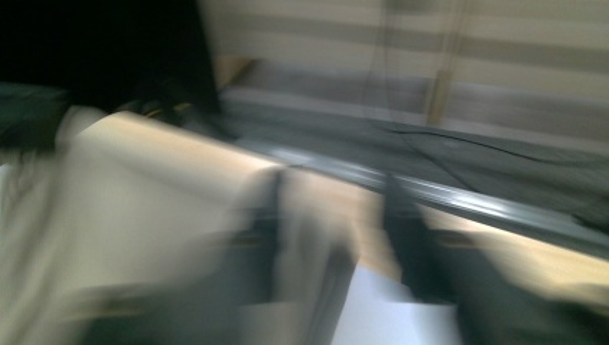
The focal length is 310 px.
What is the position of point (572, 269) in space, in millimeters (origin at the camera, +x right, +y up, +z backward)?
(238, -86, -274)

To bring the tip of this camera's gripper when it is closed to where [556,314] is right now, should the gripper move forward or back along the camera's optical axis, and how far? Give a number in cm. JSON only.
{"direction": "back", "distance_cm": 6.3}

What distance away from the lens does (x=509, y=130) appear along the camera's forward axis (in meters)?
1.370

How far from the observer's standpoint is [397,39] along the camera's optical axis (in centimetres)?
121.3

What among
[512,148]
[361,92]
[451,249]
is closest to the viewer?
[451,249]

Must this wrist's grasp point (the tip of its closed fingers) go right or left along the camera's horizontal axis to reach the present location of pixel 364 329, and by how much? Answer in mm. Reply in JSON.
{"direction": "right", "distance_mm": 37}

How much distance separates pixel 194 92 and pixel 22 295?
44.61 inches

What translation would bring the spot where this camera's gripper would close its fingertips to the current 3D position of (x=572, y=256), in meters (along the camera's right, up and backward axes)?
(0.236, -0.071, -0.170)

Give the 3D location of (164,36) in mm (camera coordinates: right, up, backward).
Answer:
(-500, 485, -1113)

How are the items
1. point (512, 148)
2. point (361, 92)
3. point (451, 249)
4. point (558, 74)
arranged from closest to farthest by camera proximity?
point (451, 249) < point (558, 74) < point (512, 148) < point (361, 92)

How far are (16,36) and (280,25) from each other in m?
0.890

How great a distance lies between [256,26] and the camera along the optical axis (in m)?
1.388

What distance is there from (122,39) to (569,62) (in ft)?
5.071

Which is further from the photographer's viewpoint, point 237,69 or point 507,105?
point 237,69

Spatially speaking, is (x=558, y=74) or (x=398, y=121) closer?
(x=558, y=74)

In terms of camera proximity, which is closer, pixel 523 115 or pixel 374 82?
pixel 523 115

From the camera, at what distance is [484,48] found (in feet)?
3.685

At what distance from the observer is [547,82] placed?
112.4cm

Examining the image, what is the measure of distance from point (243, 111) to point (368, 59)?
0.686m

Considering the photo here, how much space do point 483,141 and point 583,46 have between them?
44.6 cm

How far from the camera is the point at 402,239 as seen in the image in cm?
7.5

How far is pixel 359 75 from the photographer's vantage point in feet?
5.899

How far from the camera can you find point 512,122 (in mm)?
1405

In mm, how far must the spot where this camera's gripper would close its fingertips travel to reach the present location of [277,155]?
1266

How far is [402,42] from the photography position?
1211 millimetres

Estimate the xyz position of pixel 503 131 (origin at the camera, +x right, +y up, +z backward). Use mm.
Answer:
(880, 179, -1369)

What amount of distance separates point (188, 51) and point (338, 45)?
0.599m
